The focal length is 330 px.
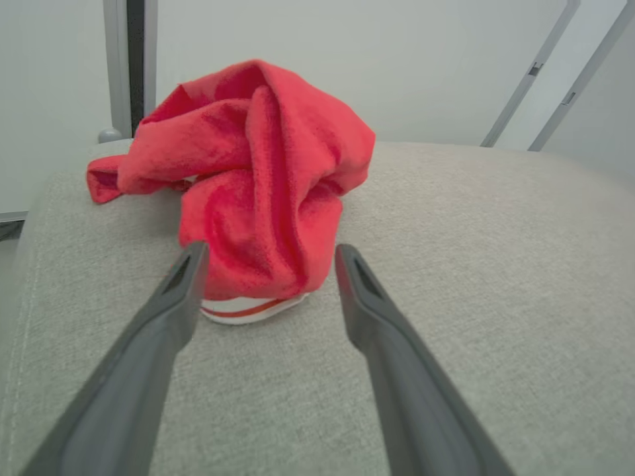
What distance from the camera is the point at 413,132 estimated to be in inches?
37.16

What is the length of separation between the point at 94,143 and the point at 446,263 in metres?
0.589

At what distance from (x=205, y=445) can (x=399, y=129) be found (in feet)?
2.972

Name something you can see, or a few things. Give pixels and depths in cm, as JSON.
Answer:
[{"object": "seat", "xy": [514, 297], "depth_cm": 24.3}, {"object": "crumpled red garment", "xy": [262, 172], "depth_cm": 13.3}]

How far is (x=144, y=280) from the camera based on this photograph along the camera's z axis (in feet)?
0.575

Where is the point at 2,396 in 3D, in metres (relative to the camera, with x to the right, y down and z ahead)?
(-0.151, 0.077, 0.132)

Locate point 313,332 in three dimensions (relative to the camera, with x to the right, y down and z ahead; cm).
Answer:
(-0.3, 5.1, 17.4)

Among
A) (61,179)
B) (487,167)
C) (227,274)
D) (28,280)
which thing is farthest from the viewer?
(487,167)

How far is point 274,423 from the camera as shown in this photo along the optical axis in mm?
136

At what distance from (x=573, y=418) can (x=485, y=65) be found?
0.969 metres

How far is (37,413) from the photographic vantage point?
0.406 feet

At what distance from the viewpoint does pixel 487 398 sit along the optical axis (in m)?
0.173

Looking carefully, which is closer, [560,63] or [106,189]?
[106,189]

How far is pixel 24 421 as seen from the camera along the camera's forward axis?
0.400 ft

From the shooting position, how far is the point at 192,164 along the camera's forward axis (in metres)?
0.157

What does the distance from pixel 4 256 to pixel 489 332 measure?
2.515 ft

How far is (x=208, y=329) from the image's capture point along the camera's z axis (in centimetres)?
16.0

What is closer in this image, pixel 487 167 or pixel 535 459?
pixel 535 459
